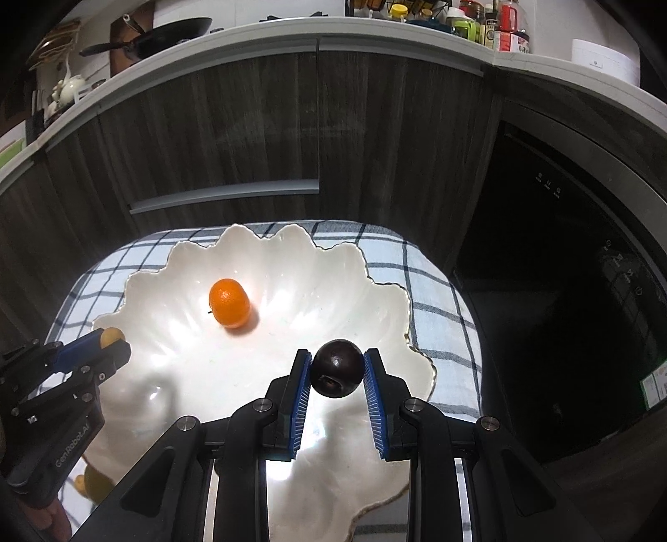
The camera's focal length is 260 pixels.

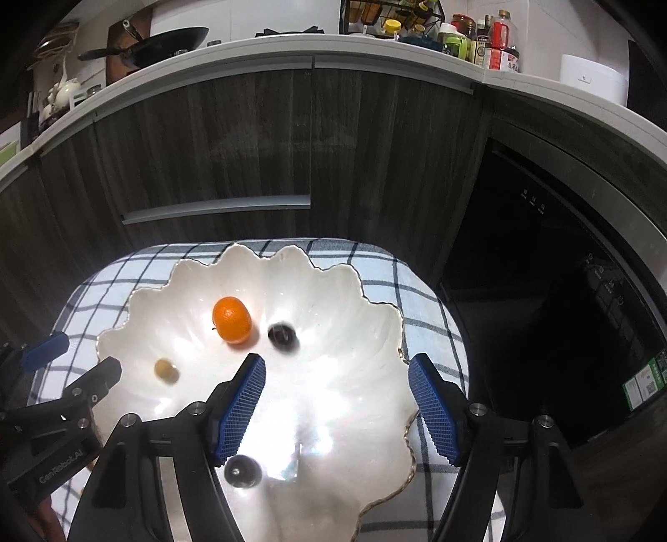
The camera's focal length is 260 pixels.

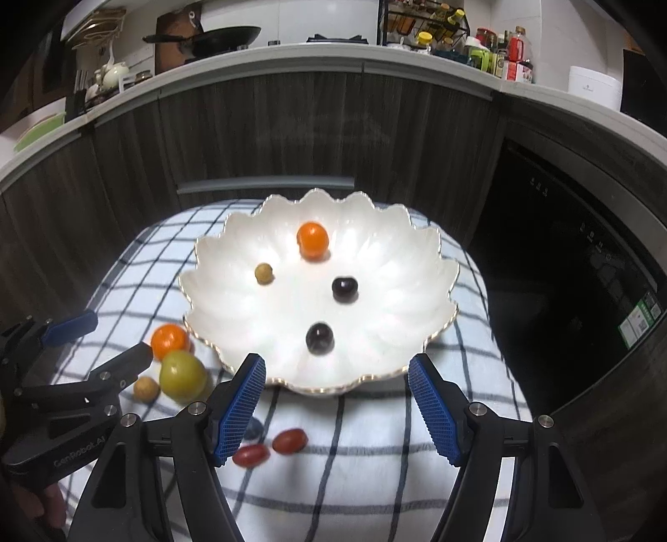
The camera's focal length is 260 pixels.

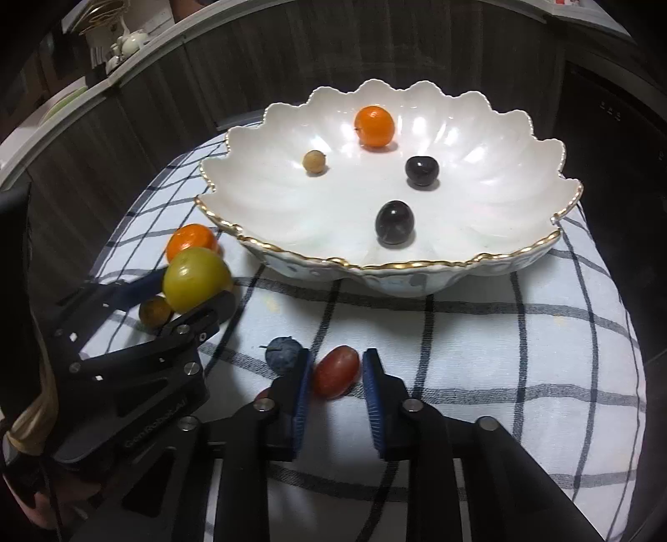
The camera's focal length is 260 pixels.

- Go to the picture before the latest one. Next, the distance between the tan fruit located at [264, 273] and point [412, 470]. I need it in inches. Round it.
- Roughly 10 inches in a straight line.
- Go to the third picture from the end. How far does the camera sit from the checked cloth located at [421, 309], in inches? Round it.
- That's 12 inches.
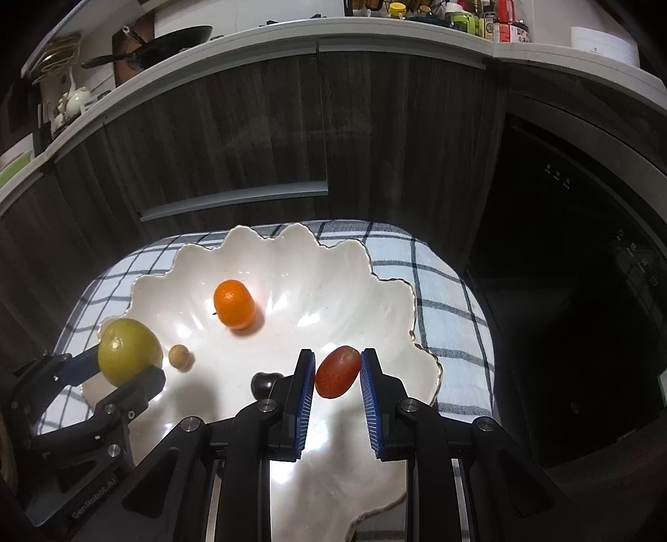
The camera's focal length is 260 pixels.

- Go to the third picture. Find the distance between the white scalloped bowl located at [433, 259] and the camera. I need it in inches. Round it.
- About 11 inches from the camera.
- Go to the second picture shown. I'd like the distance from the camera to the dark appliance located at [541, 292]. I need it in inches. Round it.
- 14 inches from the camera.
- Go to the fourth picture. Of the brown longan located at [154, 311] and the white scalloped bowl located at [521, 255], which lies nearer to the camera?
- I'd say the white scalloped bowl.
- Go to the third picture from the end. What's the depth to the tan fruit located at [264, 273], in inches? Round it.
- 12 inches from the camera.
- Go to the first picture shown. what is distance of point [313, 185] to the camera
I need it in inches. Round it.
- It's roughly 23 inches from the lens.
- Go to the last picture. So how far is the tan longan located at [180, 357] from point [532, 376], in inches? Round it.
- Looks like 24 inches.
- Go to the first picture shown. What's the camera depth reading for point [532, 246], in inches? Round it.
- The camera is 15 inches from point [532, 246].
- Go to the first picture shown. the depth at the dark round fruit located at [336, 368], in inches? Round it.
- The dark round fruit located at [336, 368] sits about 4 inches away.
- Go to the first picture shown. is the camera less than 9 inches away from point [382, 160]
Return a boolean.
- false
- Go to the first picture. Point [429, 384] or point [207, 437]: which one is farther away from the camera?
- Probably point [429, 384].
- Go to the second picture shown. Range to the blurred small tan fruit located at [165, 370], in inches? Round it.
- Looks like 8 inches.
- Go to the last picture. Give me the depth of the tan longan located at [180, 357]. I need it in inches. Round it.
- Its depth is about 8 inches.
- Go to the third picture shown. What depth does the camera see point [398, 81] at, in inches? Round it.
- It's 19 inches away.
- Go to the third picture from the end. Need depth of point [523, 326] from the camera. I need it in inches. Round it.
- About 20 inches from the camera.
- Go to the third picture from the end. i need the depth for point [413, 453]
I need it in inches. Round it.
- The camera is 7 inches from point [413, 453].
